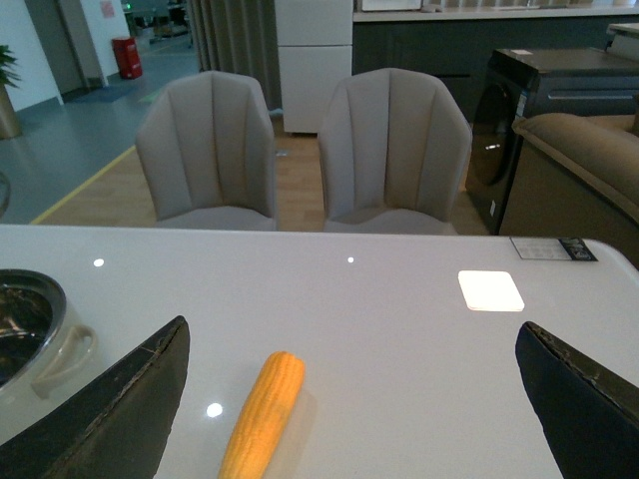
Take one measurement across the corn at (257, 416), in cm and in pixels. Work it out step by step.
Actual span ≈ 4.8 cm
Opposite edges: (242, 410), (284, 429)
Apparent span = √((284 - 242)² + (429 - 410)²) = 46 px
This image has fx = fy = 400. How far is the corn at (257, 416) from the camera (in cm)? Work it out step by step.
Depth = focal length · actual span / apparent span = 400 · 4.8 / 46 = 41.7 cm
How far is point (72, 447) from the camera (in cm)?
6.1
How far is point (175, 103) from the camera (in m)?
1.189
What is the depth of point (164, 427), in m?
0.086
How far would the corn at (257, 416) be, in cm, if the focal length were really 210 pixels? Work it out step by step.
Depth = focal length · actual span / apparent span = 210 · 4.8 / 46 = 21.9 cm
